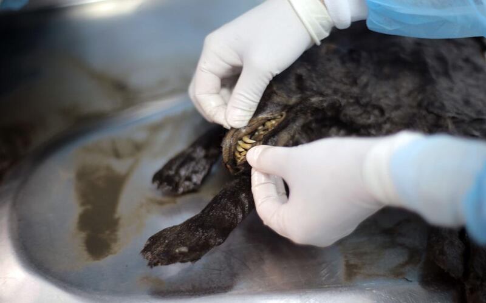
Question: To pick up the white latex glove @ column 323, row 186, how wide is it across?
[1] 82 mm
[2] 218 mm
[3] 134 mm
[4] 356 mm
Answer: [1]

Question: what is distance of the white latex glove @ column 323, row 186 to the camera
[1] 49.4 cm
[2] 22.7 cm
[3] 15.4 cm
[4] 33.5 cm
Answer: [1]

